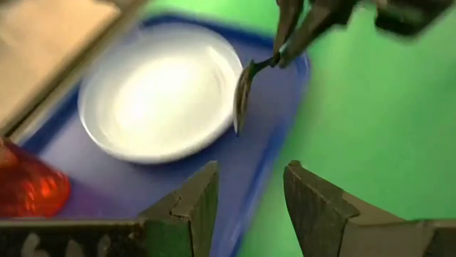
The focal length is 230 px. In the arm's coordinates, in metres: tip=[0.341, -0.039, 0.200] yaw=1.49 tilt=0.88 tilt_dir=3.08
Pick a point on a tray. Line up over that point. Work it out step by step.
Tray: pixel (117, 186)
Where the gripper would land: (242, 230)
Error right in the image ~ -0.173 m
Error up in the image ~ 0.056 m
Image right, in the arm's axes = (cos(yaw), sin(yaw)) = (cos(1.49), sin(1.49)) = (0.081, 0.997)
Image up, in the arm's axes = (-sin(yaw), cos(yaw)) = (-0.997, 0.081)
Move = error right * image right + error up * image up = -0.173 * (0.081, 0.997) + 0.056 * (-0.997, 0.081) = (-0.070, -0.168) m
Goal = tip + move = (0.341, -0.039) + (-0.070, -0.168) = (0.271, -0.207) m
Distance to move = sqrt((-0.070)**2 + (-0.168)**2) = 0.182 m
Lined up to begin with (within 0.02 m)? 0.182 >= 0.02, so no
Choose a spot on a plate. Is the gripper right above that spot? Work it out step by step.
Plate: pixel (157, 89)
Where the gripper would land: (242, 230)
Error right in the image ~ -0.137 m
Error up in the image ~ 0.216 m
Image right, in the arm's axes = (cos(yaw), sin(yaw)) = (cos(1.49), sin(1.49)) = (0.081, 0.997)
Image up, in the arm's axes = (-sin(yaw), cos(yaw)) = (-0.997, 0.081)
Move = error right * image right + error up * image up = -0.137 * (0.081, 0.997) + 0.216 * (-0.997, 0.081) = (-0.226, -0.119) m
Goal = tip + move = (0.341, -0.039) + (-0.226, -0.119) = (0.115, -0.158) m
Distance to move = sqrt((-0.226)**2 + (-0.119)**2) = 0.255 m
Lined up (within 0.02 m)? 0.255 >= 0.02, so no
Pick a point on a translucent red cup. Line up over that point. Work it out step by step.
Translucent red cup: pixel (35, 188)
Where the gripper would land: (242, 230)
Error right in the image ~ -0.257 m
Error up in the image ~ 0.042 m
Image right, in the arm's axes = (cos(yaw), sin(yaw)) = (cos(1.49), sin(1.49)) = (0.081, 0.997)
Image up, in the arm's axes = (-sin(yaw), cos(yaw)) = (-0.997, 0.081)
Move = error right * image right + error up * image up = -0.257 * (0.081, 0.997) + 0.042 * (-0.997, 0.081) = (-0.063, -0.253) m
Goal = tip + move = (0.341, -0.039) + (-0.063, -0.253) = (0.278, -0.292) m
Distance to move = sqrt((-0.063)**2 + (-0.253)**2) = 0.261 m
Lined up to begin with (within 0.02 m)? 0.261 >= 0.02, so no
